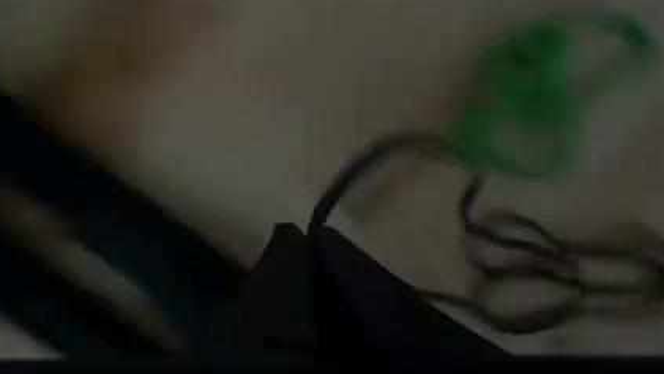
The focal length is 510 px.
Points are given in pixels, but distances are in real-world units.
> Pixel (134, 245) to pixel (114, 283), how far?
It's about 2.0 cm.
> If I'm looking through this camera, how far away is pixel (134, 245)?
Around 20.1 cm.
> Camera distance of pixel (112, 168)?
Estimated at 19.8 cm.
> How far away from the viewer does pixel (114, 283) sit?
Its depth is about 20.6 cm.
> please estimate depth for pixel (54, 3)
Pixel (54, 3) sits about 17.7 cm away.
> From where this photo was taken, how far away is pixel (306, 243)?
About 9.3 cm from the camera.
